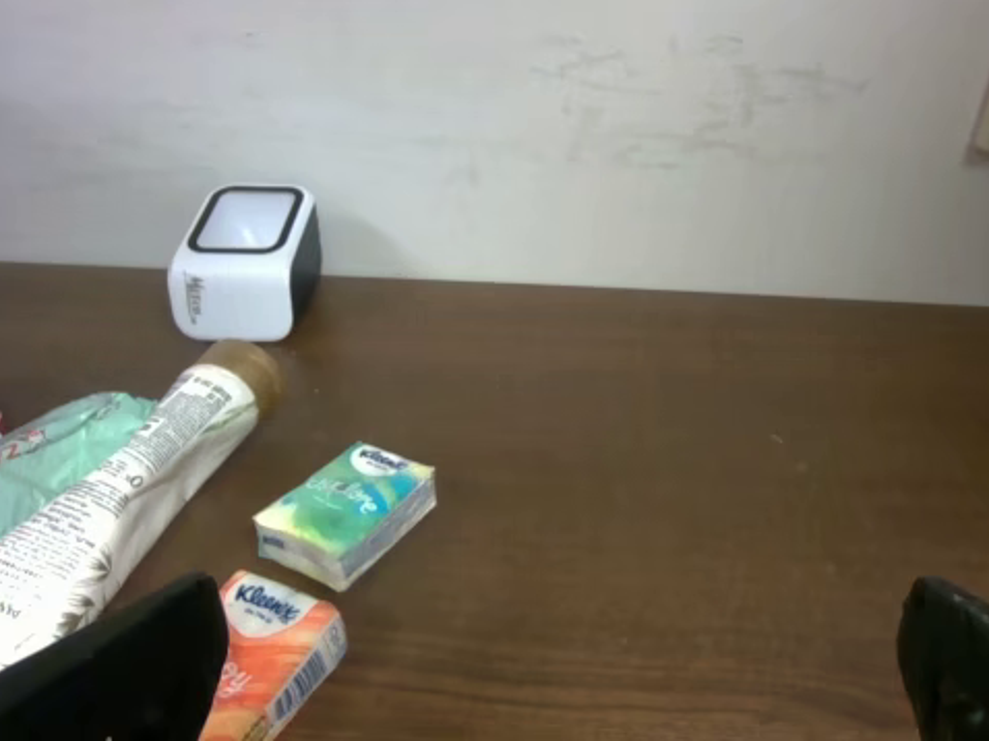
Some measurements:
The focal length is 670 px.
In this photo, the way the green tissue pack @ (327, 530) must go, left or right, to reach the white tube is left.
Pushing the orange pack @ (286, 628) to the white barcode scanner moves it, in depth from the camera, farther
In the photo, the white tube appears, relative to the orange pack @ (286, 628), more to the left.
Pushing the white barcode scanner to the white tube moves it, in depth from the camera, closer
